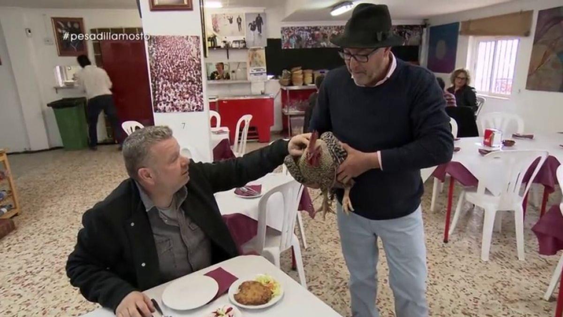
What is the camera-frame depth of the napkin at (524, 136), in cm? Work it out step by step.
Edges: (511, 135), (534, 136)
Real size across the line of sight: about 19.7 cm
Apparent size = sqrt((534 - 511)^2 + (136 - 135)^2) = 23 px
Focal length: about 350 px
Depth = focal length * real size / apparent size = 350 * 19.7 / 23 = 299.8 cm
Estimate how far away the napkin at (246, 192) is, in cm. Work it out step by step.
Edges: (234, 191), (261, 190)
Real size across the line of sight: about 16.2 cm
Apparent size = sqrt((261 - 234)^2 + (191 - 190)^2) = 27 px
Depth = focal length * real size / apparent size = 350 * 16.2 / 27 = 210.0 cm
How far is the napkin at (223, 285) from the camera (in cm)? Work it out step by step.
Edges: (220, 267), (212, 300)
Real size across the line of sight: about 11.1 cm
Apparent size = sqrt((220 - 212)^2 + (300 - 267)^2) = 34 px
Depth = focal length * real size / apparent size = 350 * 11.1 / 34 = 114.3 cm
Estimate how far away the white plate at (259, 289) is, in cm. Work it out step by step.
Edges: (229, 299), (282, 286)
Real size across the line of sight: about 16.0 cm
Apparent size = sqrt((282 - 229)^2 + (299 - 286)^2) = 55 px
Depth = focal length * real size / apparent size = 350 * 16.0 / 55 = 101.8 cm
